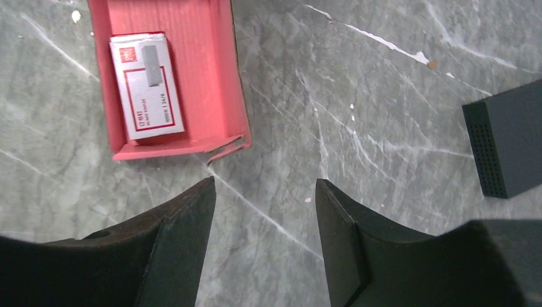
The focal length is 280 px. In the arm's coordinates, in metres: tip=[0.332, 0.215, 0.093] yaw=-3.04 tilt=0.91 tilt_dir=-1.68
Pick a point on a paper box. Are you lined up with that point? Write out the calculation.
Paper box: pixel (194, 22)
Going straight down, the gripper lands at: (244, 175)
Error right in the picture: about -0.040 m
Error up in the picture: about 0.121 m
Picture right, in the arm's axes = (cos(yaw), sin(yaw)) = (cos(-3.04), sin(-3.04)) = (-0.995, -0.101)
Picture up, in the arm's axes = (-sin(yaw), cos(yaw)) = (0.101, -0.995)
Move = error right * picture right + error up * picture up = -0.040 * (-0.995, -0.101) + 0.121 * (0.101, -0.995) = (0.052, -0.116) m
Target = tip + move = (0.332, 0.215) + (0.052, -0.116) = (0.384, 0.099) m
Length of the move = sqrt(0.052^2 + (-0.116)^2) = 0.127 m
Lined up (within 0.02 m)? 0.127 >= 0.02, so no
